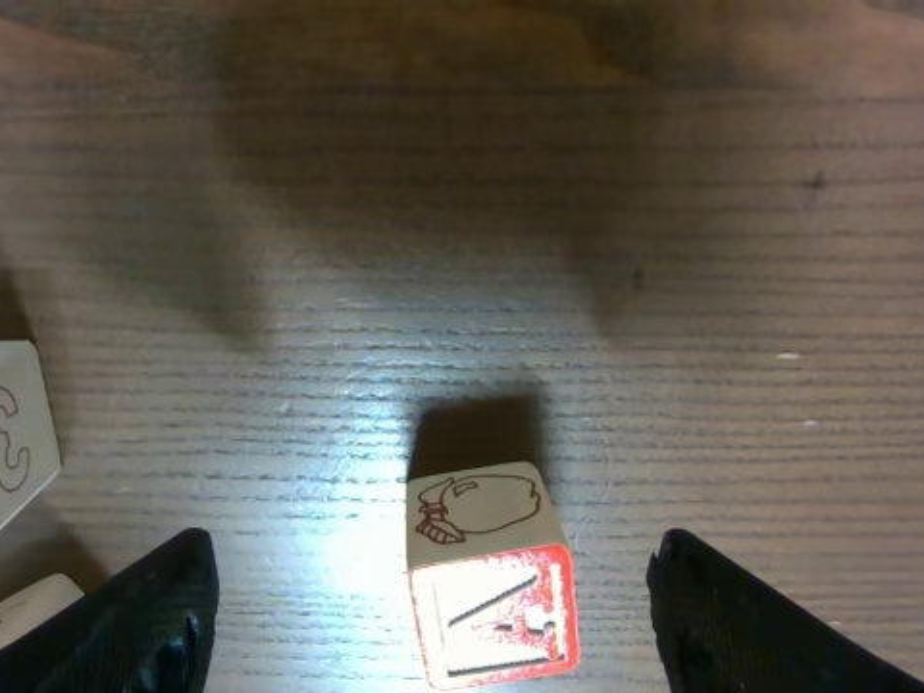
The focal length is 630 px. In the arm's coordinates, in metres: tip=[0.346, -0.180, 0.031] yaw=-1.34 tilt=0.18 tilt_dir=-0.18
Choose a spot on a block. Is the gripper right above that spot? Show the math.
Block: pixel (487, 601)
Spot straight below the gripper: (412, 451)
Gap right in the picture ≈ 0.011 m
Gap up in the picture ≈ -0.014 m
Picture right, in the arm's axes = (cos(yaw), sin(yaw)) = (cos(-1.34), sin(-1.34)) = (0.229, -0.973)
Picture up, in the arm's axes = (-sin(yaw), cos(yaw)) = (0.973, 0.229)
Move = gap right · picture right + gap up · picture up = 0.011 · (0.229, -0.973) + (-0.014) · (0.973, 0.229) = (-0.011, -0.014) m
Target = tip + move = (0.346, -0.180) + (-0.011, -0.014) = (0.335, -0.194) m
Distance to move = √((-0.011)² + (-0.014)²) = 0.018 m
Lined up (within 0.02 m)? 0.018 < 0.02, so yes
